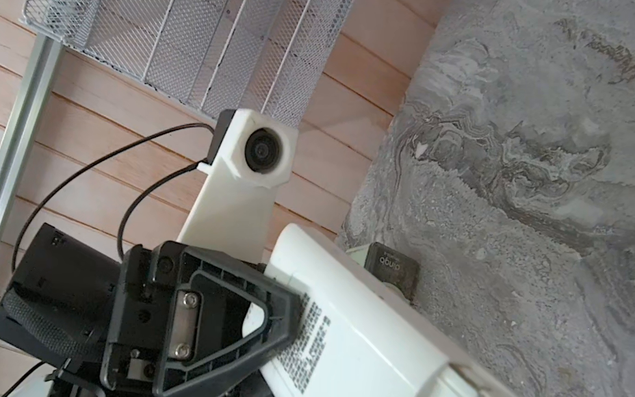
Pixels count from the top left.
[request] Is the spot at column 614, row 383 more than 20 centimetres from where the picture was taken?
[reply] Yep.
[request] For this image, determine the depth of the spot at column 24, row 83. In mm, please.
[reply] 534 millimetres.
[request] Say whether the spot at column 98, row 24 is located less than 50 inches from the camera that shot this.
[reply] Yep.
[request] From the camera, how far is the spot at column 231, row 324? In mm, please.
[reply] 201 millimetres.
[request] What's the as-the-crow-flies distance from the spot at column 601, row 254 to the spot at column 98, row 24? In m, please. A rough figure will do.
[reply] 0.52 metres.
